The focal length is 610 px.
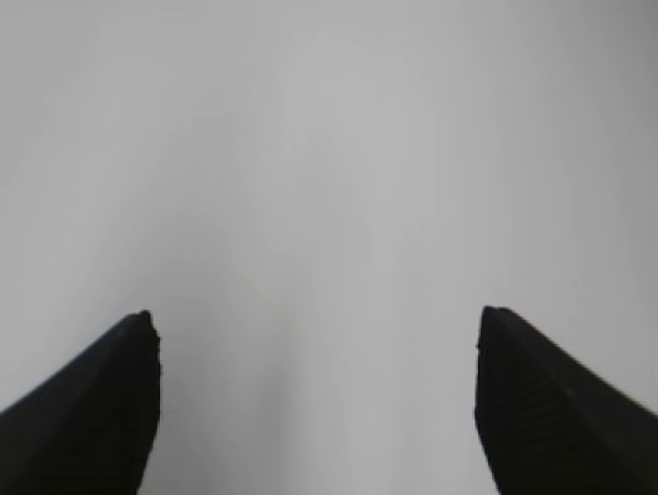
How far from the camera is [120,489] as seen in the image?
0.334 feet

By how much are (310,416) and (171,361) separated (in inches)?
3.17

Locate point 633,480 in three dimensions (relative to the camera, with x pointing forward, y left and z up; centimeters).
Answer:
(6.7, -3.2, -2.5)

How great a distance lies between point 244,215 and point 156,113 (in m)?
0.097

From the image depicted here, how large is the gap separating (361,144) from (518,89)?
13.6 cm

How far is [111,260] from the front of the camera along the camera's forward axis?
35.6 centimetres

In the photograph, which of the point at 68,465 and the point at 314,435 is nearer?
the point at 68,465

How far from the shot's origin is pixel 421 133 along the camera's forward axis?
0.429 metres

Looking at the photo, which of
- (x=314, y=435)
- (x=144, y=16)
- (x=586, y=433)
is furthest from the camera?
(x=144, y=16)

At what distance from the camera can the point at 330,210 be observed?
1.281ft

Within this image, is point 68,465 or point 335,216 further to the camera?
point 335,216

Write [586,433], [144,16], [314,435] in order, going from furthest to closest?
[144,16]
[314,435]
[586,433]

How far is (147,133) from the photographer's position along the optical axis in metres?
0.398

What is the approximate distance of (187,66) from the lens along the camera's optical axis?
42.6 cm

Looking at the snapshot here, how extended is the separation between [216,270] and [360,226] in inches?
3.71

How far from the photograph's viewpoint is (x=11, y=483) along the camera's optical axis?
0.069 m

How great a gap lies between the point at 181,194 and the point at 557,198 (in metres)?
0.250

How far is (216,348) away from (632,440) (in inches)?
11.25

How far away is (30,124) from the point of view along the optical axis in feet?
1.273

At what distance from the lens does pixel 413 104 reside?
0.439 m

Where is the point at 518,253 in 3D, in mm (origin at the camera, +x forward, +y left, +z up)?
(396, -122, -3)

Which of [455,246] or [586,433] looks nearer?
[586,433]

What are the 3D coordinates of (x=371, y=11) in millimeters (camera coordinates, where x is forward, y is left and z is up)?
(475, -33, 184)
